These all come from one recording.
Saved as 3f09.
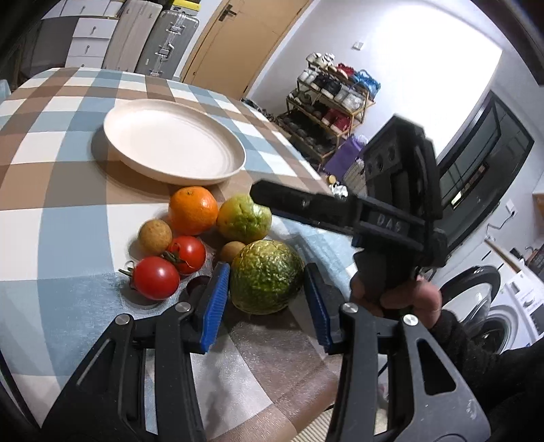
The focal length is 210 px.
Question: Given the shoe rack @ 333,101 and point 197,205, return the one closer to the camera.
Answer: point 197,205

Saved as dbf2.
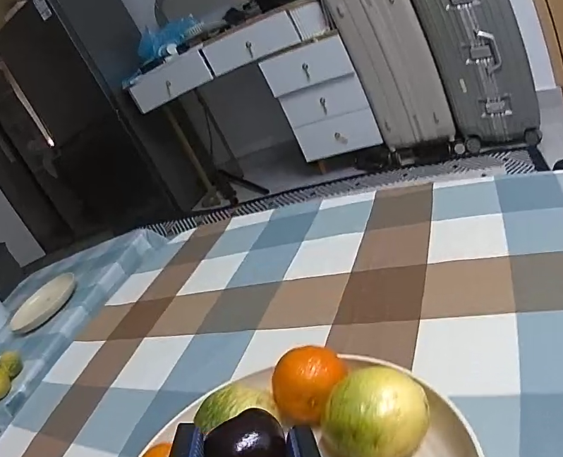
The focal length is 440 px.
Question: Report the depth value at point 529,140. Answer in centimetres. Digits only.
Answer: 181.0

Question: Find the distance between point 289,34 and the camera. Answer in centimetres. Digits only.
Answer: 193.7

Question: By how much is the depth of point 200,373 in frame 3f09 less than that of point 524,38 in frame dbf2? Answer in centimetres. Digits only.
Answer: 208.5

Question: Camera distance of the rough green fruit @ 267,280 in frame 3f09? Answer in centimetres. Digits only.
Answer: 10.9

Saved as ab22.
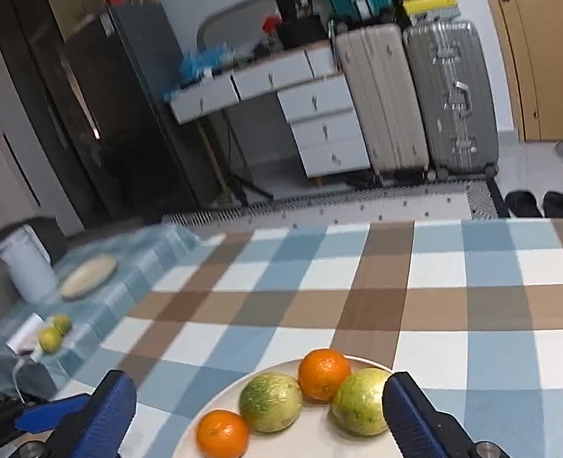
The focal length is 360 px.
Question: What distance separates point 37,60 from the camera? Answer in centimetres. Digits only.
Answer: 251.4

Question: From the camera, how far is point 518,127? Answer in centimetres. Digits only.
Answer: 235.1

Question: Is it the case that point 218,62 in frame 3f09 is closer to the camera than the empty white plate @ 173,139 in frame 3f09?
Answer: no

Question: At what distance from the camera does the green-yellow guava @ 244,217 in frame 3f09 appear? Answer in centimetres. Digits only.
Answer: 20.2

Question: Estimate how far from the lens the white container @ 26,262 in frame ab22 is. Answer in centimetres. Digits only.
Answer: 105.8

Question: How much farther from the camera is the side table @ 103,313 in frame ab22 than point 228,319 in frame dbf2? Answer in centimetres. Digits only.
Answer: 42.4

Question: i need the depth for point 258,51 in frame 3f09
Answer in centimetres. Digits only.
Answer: 262.8

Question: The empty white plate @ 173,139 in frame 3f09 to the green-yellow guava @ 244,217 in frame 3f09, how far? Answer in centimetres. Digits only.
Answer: 23.1

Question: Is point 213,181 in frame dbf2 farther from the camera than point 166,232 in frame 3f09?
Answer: yes

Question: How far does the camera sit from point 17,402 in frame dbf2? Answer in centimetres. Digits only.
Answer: 66.1

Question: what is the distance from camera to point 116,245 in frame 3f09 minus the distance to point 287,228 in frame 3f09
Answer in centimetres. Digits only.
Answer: -17.2

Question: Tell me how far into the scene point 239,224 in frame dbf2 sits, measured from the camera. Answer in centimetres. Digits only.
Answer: 59.8

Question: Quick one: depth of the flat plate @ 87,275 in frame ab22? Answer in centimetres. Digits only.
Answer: 101.6

